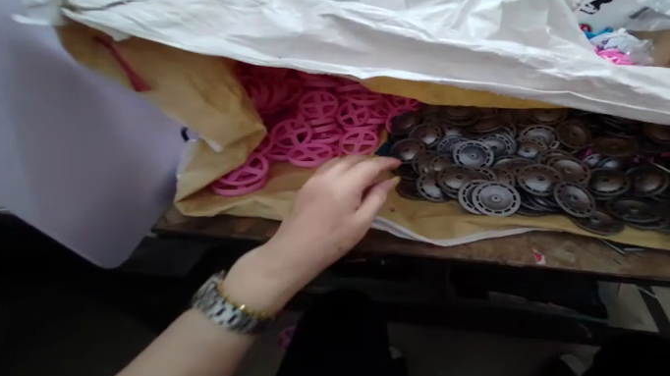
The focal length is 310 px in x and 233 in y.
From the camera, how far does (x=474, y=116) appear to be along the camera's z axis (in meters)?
0.437

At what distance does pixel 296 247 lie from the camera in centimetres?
26.0

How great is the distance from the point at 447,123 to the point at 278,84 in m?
0.324

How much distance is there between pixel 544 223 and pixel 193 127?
0.418m

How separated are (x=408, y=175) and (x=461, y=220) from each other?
0.125 m

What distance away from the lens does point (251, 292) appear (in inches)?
10.07

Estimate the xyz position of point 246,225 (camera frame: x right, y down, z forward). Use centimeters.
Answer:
(-9.6, 5.4, 44.8)

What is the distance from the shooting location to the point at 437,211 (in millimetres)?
397

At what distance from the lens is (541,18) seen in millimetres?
476

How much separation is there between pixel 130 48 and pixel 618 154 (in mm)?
589

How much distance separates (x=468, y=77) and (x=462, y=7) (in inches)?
17.17

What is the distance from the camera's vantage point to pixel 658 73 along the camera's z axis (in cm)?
18.6

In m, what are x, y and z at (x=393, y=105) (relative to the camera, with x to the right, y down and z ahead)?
(0.105, -0.203, 0.574)

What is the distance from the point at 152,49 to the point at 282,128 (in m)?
0.238

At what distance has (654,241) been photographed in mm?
290

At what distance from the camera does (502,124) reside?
1.349 ft

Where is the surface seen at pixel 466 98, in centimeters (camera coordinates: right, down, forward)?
(16.1, -14.4, 35.1)

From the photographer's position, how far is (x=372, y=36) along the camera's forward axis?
25.2cm
